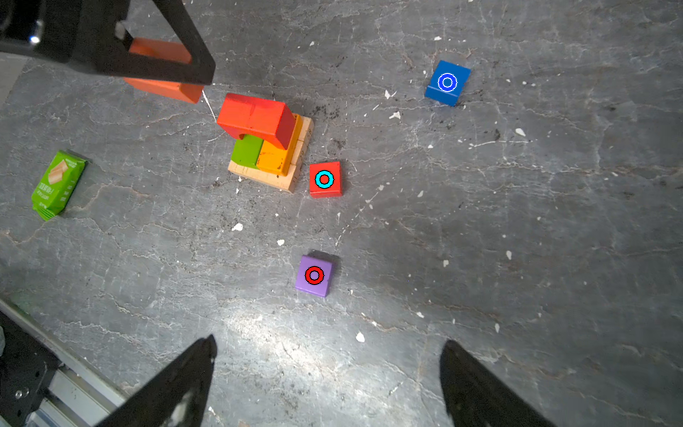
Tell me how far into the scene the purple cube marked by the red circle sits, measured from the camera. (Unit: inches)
8.5 inches
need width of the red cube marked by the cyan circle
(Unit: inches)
1.2 inches
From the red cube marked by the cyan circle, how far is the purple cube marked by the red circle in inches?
3.4 inches
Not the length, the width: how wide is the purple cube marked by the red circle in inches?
1.2 inches
